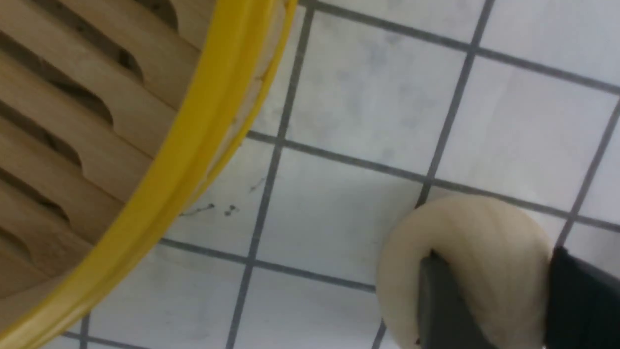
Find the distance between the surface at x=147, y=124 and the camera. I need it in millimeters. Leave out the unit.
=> 110
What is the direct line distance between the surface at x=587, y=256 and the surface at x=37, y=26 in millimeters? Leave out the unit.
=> 173
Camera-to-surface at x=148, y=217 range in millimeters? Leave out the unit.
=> 76
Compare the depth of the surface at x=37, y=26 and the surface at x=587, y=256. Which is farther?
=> surface at x=587, y=256
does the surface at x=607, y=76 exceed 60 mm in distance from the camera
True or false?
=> true
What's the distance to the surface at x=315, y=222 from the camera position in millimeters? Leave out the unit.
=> 149
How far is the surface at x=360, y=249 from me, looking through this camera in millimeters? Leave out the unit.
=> 151
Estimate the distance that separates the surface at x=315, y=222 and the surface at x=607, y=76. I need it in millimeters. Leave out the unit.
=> 101
